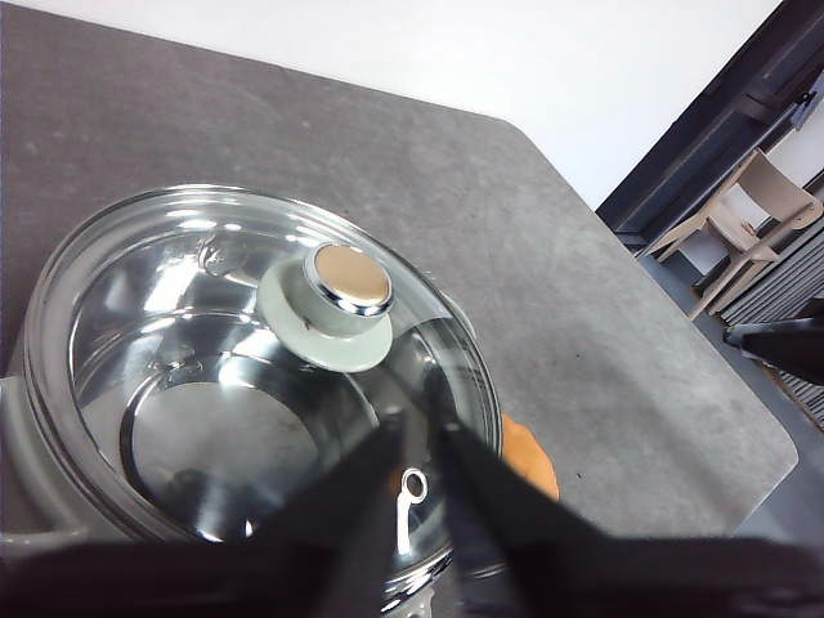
L/R offset to the lid at (189,406) from the tips, in m? A rough figure will do. Answer in JSON. Count right as positive.
=> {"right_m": -0.15}
Forward distance along the tool axis, fingertips to the lid at (189,406), in m? A rough figure will do. Answer in JSON.
=> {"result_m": 0.22}
